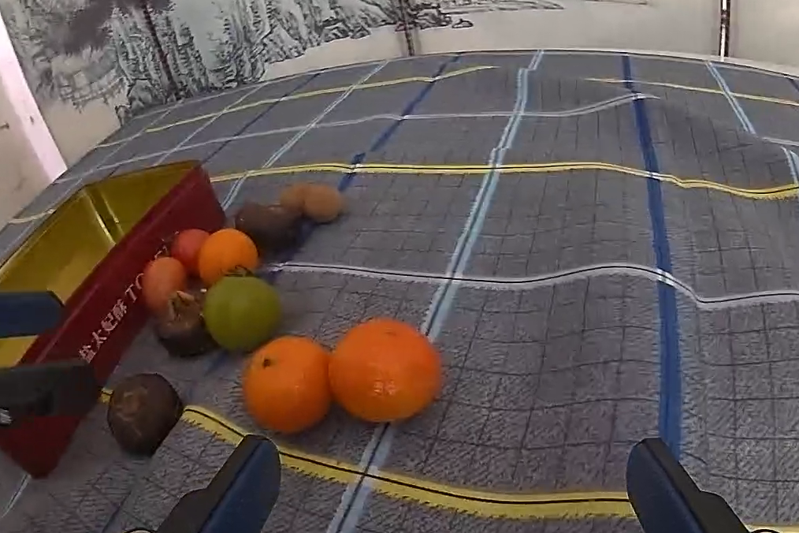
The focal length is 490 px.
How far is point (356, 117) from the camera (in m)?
0.440
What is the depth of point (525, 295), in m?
0.223
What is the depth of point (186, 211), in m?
0.288
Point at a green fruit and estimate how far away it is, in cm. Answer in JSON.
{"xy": [242, 304], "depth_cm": 20.8}
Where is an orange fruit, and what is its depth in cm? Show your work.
Position in the image: (386, 369)
Edge pixels: (350, 413), (419, 331)
Size in the image = √((419 - 350)² + (413 - 331)²) = 107 px
Real size ≈ 3.9 cm
Depth = focal length · real size / size in the image = 490 · 3.9 / 107 = 17.9 cm
